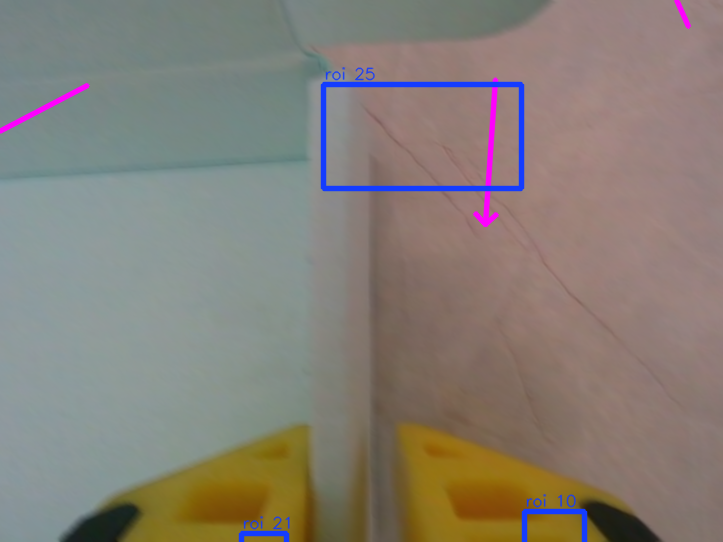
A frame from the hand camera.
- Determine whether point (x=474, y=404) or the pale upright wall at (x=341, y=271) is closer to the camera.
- The pale upright wall at (x=341, y=271)
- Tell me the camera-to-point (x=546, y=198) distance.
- 11.1 cm
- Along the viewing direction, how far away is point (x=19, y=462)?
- 12.4 cm
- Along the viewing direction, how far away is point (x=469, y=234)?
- 11.3 cm
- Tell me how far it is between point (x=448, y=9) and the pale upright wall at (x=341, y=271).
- 7.9 cm
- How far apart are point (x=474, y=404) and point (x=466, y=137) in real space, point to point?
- 5.9 cm
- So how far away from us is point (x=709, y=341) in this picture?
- 10.6 cm
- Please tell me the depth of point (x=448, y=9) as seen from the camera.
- 11.6 cm
